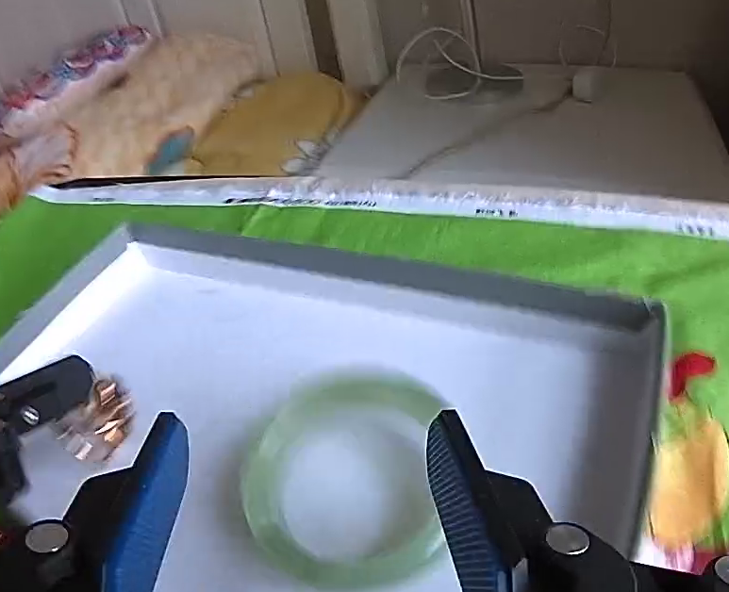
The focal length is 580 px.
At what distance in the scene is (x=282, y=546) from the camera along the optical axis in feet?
0.611

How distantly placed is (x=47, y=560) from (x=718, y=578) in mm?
95

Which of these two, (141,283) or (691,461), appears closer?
(691,461)

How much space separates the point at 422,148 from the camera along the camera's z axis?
70.3 cm

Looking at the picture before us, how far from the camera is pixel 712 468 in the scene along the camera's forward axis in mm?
183

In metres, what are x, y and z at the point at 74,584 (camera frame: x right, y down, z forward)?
(-0.039, 0.040, 0.066)

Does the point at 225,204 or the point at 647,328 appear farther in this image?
the point at 225,204

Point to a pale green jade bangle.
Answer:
(348, 488)

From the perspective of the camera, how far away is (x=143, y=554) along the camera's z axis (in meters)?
0.081

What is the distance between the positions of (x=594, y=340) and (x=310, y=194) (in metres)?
0.210

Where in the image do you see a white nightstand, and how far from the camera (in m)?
(588, 135), 0.673 m

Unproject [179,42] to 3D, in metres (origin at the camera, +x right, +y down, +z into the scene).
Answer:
(-0.328, -0.461, 0.948)

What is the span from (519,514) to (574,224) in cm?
24.8

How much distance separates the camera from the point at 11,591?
0.059 meters

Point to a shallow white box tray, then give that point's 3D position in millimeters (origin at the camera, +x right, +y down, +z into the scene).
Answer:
(211,314), at (-77, 9, 289)

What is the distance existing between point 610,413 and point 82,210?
395 millimetres

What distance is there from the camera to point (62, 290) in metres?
0.288

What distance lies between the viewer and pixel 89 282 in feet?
1.000

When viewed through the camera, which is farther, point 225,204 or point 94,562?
point 225,204

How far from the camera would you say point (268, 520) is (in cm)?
19.5
